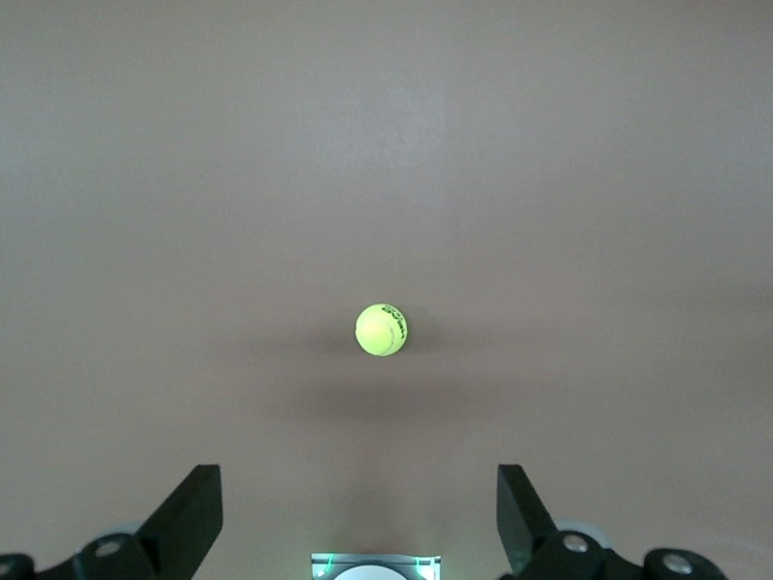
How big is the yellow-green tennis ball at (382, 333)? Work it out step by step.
Actual span: about 6.6 cm
Edges: (369, 307), (393, 353)
Span in the image = sqrt((393 - 369)^2 + (353 - 307)^2) = 52 px
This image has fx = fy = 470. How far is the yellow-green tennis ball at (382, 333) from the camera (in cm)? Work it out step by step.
Distance = focal length * actual span / span in the image = 470 * 6.6 / 52 = 59.7 cm
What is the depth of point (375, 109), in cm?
58.6
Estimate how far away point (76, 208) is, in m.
0.615
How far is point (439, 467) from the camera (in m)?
0.671
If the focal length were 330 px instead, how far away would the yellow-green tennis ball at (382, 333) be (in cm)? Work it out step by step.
Distance = focal length * actual span / span in the image = 330 * 6.6 / 52 = 41.9 cm
